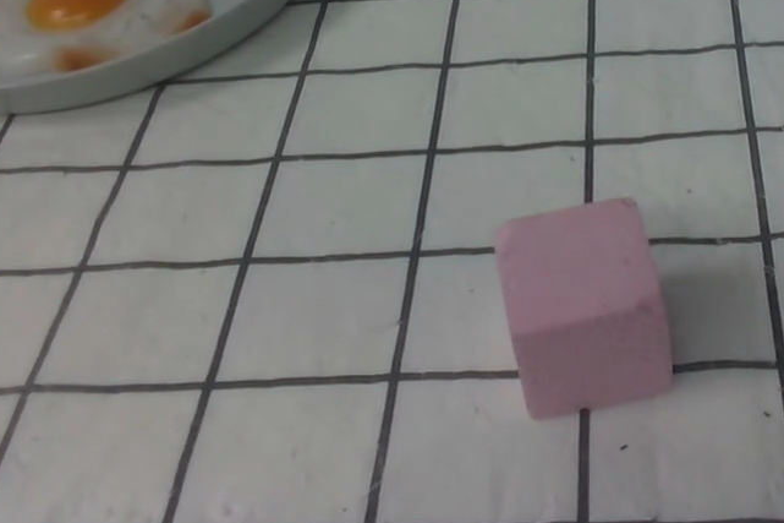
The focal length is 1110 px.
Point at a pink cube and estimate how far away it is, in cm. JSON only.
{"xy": [587, 305], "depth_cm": 24.3}
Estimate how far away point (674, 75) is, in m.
0.349
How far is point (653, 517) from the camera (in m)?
0.245
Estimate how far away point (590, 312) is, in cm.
24.2
